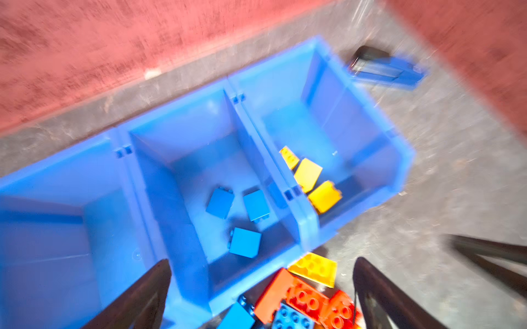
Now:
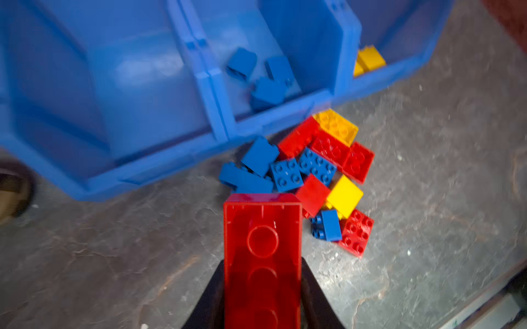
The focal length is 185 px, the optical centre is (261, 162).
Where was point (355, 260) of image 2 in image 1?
out of view
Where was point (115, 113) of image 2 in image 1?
[106, 276]
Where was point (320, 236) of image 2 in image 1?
out of view
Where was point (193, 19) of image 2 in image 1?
[157, 241]
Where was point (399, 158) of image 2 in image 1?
hidden
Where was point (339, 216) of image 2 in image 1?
out of view
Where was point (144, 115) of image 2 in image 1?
[131, 273]
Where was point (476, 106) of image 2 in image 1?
[464, 206]
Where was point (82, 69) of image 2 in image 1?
[76, 240]
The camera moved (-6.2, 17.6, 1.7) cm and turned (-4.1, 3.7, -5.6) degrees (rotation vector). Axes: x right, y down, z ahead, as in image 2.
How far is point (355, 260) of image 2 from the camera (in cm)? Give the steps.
In image 1: out of view, so can't triangulate
Depth by eye: about 23.9 cm
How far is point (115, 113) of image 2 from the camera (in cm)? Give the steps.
In image 1: (106, 276)
Lens distortion: small, but non-square pixels can throw off triangulation
Depth by eye: about 25.0 cm
